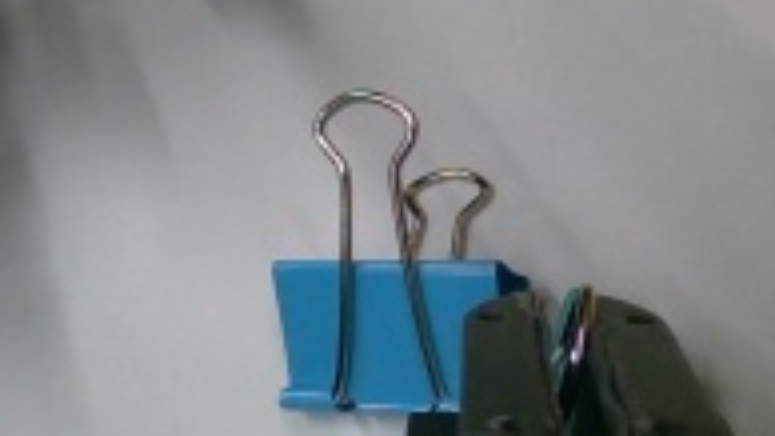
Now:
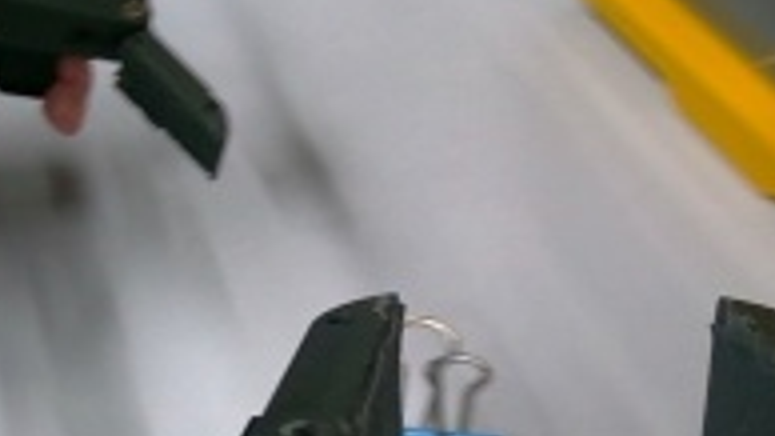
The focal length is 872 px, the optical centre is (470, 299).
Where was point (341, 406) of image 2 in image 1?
on the gripper
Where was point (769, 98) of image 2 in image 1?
out of view
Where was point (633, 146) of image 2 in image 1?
out of view
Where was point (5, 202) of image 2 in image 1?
out of view
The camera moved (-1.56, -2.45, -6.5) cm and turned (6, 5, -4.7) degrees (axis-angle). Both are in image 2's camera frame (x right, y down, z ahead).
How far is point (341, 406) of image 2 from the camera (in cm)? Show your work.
Same point in image 1: it moves with the camera, so can't triangulate
Estimated depth ≈ 7.6 cm
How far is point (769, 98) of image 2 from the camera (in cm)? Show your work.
Same point in image 1: out of view, so can't triangulate
Estimated depth ≈ 25.5 cm
